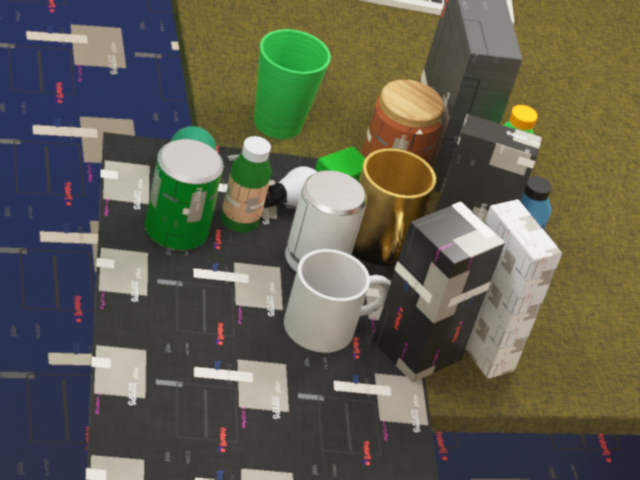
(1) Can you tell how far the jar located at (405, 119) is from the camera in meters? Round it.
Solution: 2.1 m
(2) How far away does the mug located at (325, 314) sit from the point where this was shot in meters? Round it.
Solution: 1.9 m
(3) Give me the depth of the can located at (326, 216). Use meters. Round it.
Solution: 2.0 m
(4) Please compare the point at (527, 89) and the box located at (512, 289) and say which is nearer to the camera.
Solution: The box located at (512, 289)
